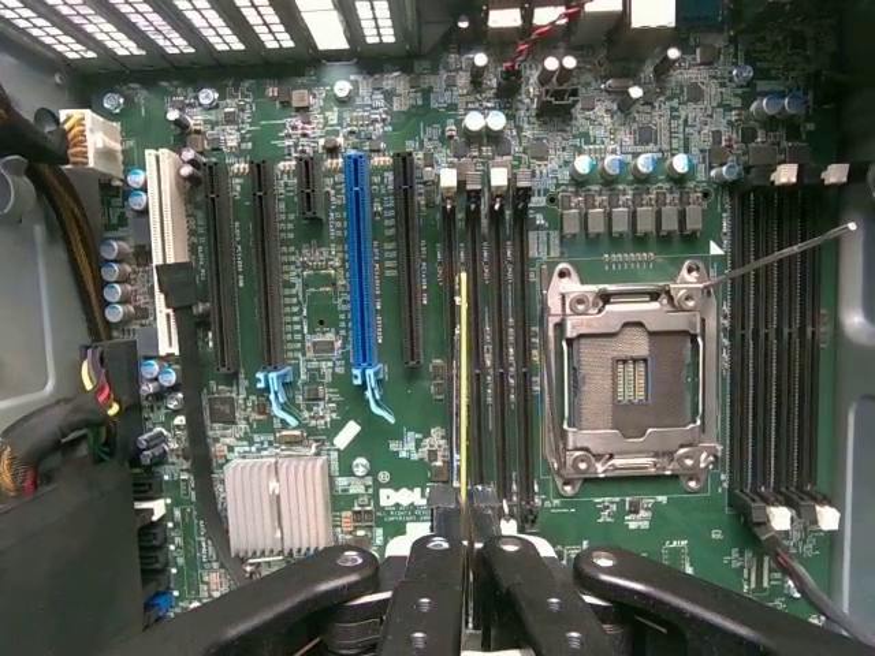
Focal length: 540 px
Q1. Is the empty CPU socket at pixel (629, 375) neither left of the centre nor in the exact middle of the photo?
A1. Yes

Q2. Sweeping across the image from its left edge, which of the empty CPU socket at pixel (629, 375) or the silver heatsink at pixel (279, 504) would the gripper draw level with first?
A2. The silver heatsink

